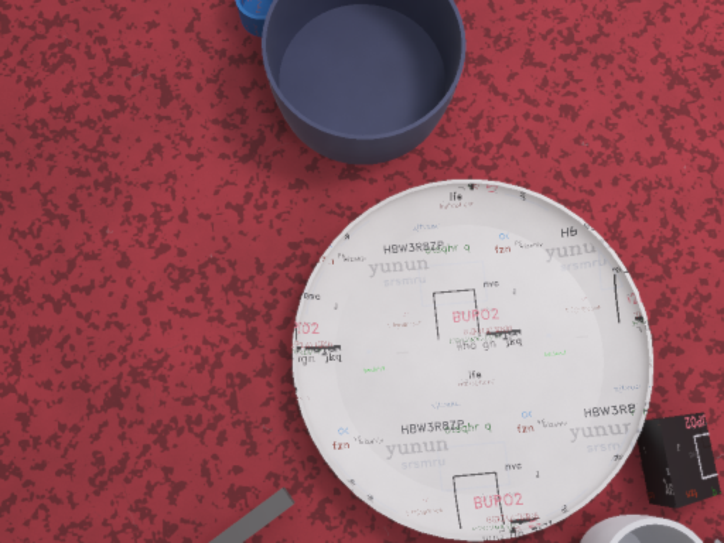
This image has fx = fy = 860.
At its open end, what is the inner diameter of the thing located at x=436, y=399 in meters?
0.193
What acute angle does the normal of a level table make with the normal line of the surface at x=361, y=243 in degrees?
26
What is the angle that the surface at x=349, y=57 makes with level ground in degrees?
0
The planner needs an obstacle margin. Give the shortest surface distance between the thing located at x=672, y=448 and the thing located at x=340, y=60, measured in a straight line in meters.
0.197
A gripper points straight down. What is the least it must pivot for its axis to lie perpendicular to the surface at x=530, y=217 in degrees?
26
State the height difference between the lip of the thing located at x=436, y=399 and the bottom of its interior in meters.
0.015
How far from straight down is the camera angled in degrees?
12
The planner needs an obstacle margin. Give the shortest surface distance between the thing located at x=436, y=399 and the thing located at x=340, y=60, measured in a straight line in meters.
0.023
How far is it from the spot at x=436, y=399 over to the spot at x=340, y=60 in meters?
0.210
